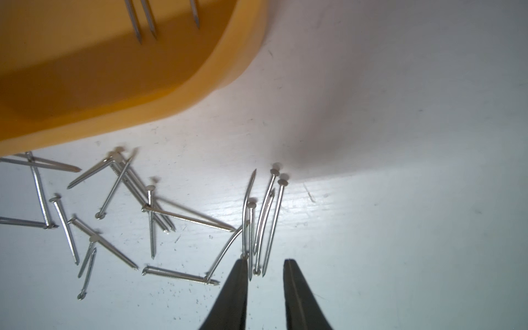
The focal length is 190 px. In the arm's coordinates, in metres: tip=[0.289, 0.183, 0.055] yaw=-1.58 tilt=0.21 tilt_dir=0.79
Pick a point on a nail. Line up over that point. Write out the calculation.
Nail: at (55, 200)
Spot straight below the gripper: (275, 213)
Gap right in the picture ~ -0.193 m
Gap up in the picture ~ -0.003 m
Picture right, in the arm's axes = (cos(yaw), sin(yaw)) = (cos(-1.58), sin(-1.58)) = (-0.009, -1.000)
Picture up, in the arm's axes = (-sin(yaw), cos(yaw)) = (1.000, -0.009)
Move = gap right * picture right + gap up * picture up = -0.193 * (-0.009, -1.000) + (-0.003) * (1.000, -0.009) = (-0.001, 0.193) m
New position = tip + move = (0.289, 0.183) + (-0.001, 0.193) = (0.288, 0.376) m
Length of the move = sqrt((-0.001)**2 + 0.193**2) = 0.193 m
Already lined up (within 0.02 m)? 0.193 >= 0.02, so no
